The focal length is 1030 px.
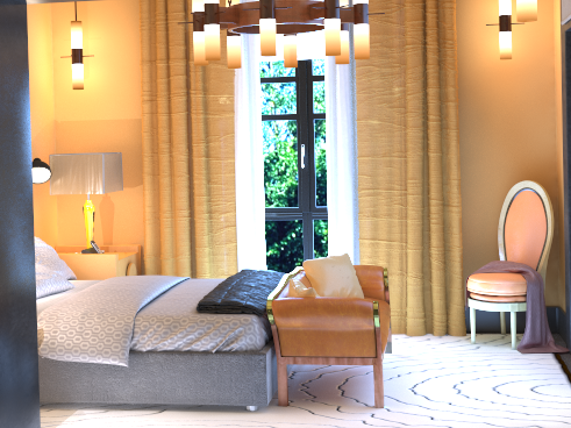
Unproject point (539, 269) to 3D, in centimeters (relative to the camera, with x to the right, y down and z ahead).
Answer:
(181, 39, 748)

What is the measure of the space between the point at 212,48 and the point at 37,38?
2.67 m

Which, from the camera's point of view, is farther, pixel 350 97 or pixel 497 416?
pixel 350 97

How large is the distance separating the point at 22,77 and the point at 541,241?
14.4 feet

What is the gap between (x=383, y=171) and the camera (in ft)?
25.5

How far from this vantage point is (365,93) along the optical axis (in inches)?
304

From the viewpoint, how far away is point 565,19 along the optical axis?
6679 millimetres

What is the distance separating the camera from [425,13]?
762 cm

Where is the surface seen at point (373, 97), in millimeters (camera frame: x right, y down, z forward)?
(660, -877, 7727)

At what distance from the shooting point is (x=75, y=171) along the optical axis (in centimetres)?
752

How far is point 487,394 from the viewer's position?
597 cm

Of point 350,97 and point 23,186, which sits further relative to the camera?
point 350,97

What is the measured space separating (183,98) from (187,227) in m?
0.99

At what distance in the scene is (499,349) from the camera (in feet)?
23.7

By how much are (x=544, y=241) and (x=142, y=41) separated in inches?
132

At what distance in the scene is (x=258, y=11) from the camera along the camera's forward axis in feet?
18.9

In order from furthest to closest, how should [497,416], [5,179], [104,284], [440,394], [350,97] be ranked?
[350,97]
[104,284]
[440,394]
[497,416]
[5,179]

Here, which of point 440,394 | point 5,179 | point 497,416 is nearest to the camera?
point 5,179

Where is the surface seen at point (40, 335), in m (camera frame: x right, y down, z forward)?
(-1.37, 0.68, 5.71)

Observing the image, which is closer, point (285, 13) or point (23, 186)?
point (23, 186)

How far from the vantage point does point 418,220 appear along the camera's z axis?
768 cm

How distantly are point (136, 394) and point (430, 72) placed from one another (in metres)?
3.36

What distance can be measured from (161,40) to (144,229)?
4.83 feet
